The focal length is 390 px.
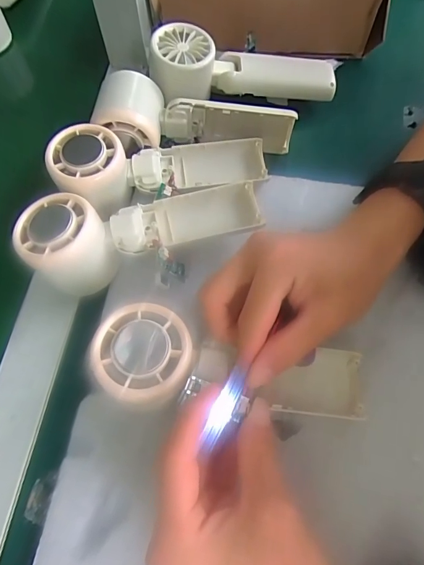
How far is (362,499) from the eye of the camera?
9.52 inches

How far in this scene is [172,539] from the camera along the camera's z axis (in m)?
0.16

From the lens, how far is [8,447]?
255 mm

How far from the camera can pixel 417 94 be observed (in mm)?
370

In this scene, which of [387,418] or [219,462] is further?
[387,418]

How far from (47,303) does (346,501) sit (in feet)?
0.79

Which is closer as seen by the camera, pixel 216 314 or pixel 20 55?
pixel 216 314

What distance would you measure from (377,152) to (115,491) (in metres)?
0.33

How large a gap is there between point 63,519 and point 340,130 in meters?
0.37

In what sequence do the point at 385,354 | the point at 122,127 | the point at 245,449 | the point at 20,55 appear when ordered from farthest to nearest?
the point at 20,55 > the point at 122,127 > the point at 385,354 > the point at 245,449

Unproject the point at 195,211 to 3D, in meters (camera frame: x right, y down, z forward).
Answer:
(-0.012, -0.053, 0.290)

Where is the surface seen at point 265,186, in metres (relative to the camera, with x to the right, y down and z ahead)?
(0.043, -0.077, 0.314)

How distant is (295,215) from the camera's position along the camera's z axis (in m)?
0.30

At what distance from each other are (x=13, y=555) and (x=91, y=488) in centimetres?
6.0

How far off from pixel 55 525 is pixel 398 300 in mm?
260

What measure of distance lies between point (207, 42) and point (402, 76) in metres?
0.20

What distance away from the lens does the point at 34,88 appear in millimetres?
464

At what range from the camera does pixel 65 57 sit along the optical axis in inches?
16.61

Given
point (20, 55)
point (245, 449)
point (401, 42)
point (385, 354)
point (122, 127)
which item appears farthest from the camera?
point (20, 55)

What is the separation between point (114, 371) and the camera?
0.692 feet

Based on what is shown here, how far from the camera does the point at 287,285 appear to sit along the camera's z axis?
0.700 ft

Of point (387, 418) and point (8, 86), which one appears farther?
point (8, 86)

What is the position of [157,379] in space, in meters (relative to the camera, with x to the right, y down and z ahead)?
(-0.030, 0.052, 0.211)
